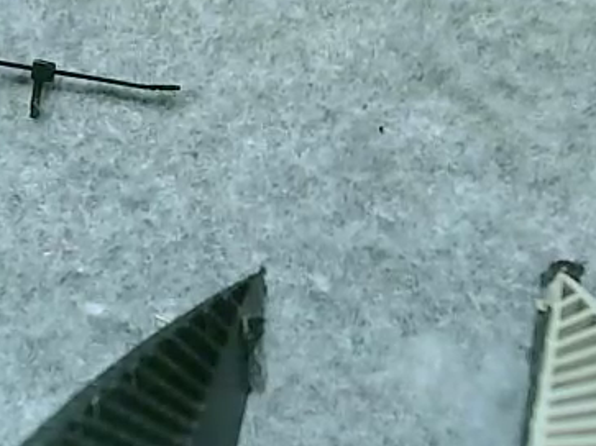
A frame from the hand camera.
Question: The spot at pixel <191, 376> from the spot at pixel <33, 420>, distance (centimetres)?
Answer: roughly 8.3 cm

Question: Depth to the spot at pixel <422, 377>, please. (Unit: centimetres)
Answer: roughly 16.3 cm

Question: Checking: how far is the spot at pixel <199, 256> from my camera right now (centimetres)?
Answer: roughly 17.2 cm

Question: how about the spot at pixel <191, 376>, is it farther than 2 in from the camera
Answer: yes

